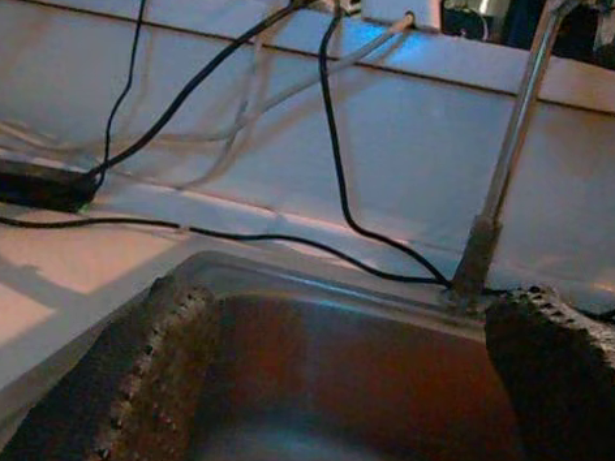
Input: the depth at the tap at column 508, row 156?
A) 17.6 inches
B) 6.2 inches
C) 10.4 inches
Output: A)
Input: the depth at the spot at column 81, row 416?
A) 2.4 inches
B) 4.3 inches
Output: A)
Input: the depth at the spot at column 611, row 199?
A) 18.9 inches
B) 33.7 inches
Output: A)
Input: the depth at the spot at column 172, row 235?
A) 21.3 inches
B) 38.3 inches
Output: A)
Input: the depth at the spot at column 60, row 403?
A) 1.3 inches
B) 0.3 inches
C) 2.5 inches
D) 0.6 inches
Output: C)
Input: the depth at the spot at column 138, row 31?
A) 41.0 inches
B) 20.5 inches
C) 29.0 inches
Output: B)
